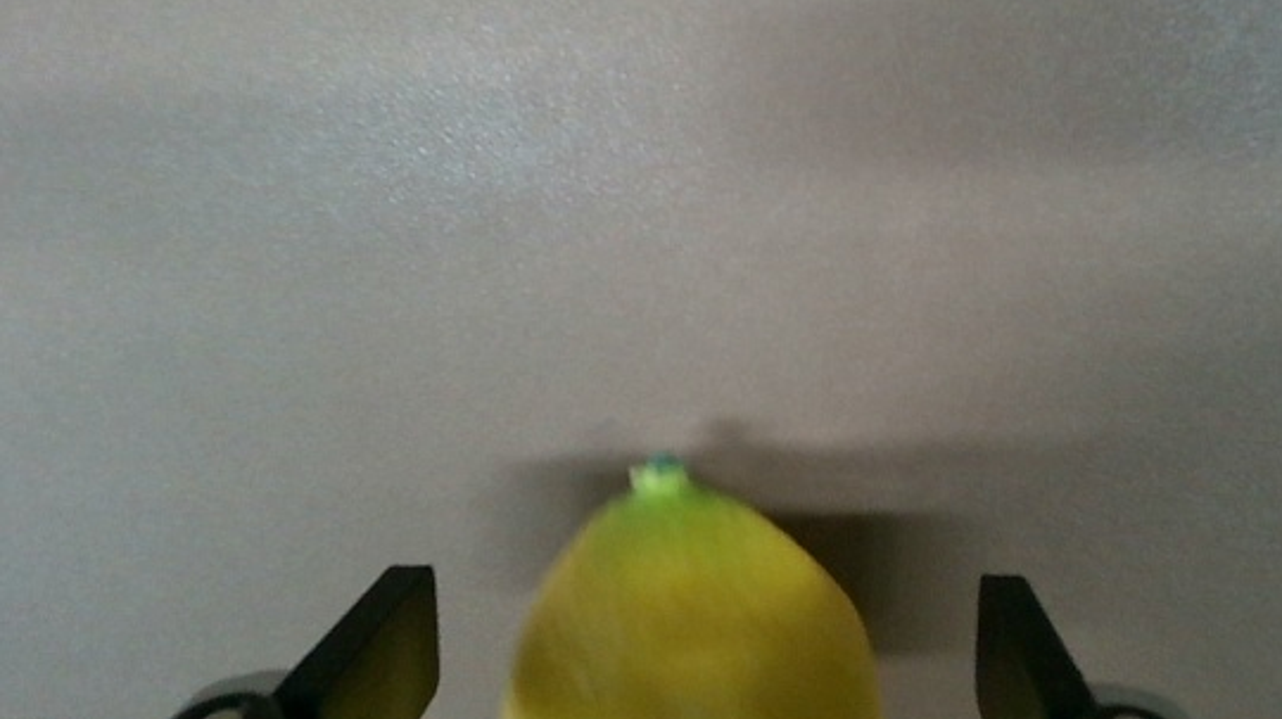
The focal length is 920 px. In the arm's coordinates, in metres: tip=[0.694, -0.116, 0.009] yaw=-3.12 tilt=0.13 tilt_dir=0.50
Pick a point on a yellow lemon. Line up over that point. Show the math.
Yellow lemon: pixel (689, 715)
Where the gripper would land: (709, 618)
Gap right in the image ≈ 0.004 m
Gap up in the image ≈ 0.006 m, after correcting for the viewing angle (in raw pixels, the point is below the landing spot)
Image right, in the arm's axes = (cos(yaw), sin(yaw)) = (cos(-3.12), sin(-3.12)) = (-1.000, -0.022)
Image up, in the arm's axes = (-sin(yaw), cos(yaw)) = (0.022, -1.000)
Move = gap right × image right + gap up × image up = 0.004 × (-1.000, -0.022) + 0.006 × (0.022, -1.000) = (-0.004, -0.006) m
New position = tip + move = (0.694, -0.116) + (-0.004, -0.006) = (0.690, -0.122) m
Length of the move = √((-0.004)² + (-0.006)²) = 0.007 m
Lined up to begin with (within 0.02 m)? 0.007 < 0.02, so yes
